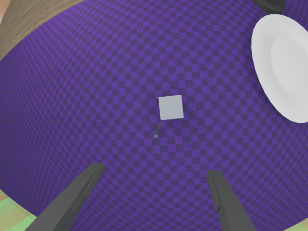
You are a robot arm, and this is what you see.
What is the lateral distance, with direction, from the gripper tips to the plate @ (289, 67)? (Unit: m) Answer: Roughly 0.233 meters right for the plate @ (289, 67).
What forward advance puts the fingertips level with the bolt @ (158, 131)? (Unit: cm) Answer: About 12.6 centimeters.
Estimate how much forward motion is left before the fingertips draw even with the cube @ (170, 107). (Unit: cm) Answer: 11.0 centimeters ahead.
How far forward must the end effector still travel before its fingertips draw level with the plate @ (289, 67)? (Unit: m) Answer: 0.146 meters ahead.
